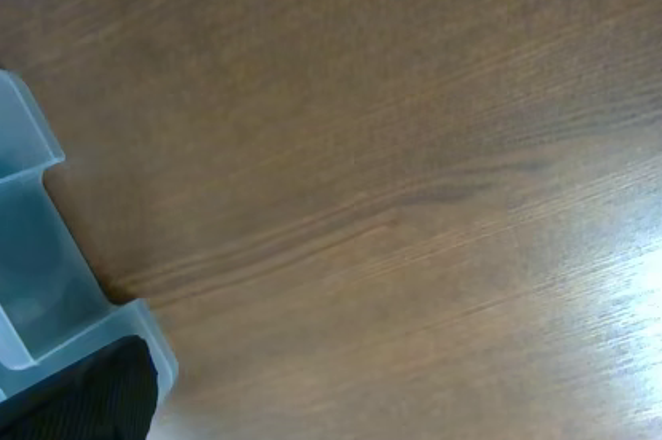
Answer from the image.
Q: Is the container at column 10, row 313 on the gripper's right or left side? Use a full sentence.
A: The container at column 10, row 313 is positioned to the gripper's left.
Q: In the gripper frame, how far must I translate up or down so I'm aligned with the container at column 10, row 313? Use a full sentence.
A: It's 4.0 inches down in the gripper's frame.
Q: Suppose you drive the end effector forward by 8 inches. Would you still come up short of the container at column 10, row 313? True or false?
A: false
